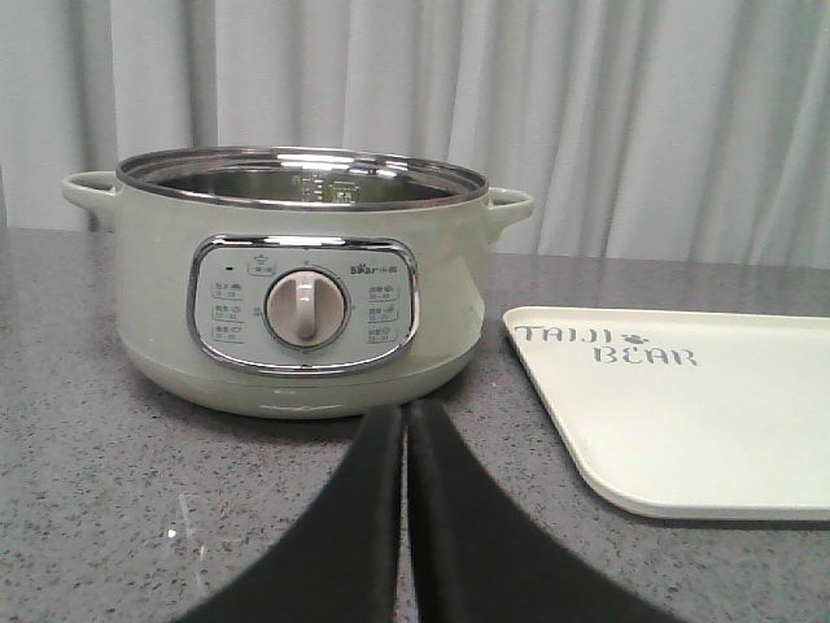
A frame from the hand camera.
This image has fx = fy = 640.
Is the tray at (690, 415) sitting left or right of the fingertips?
right
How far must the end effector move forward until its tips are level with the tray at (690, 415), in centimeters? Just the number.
24.4
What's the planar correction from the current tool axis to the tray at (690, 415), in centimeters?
right: 18.6, down: 15.4
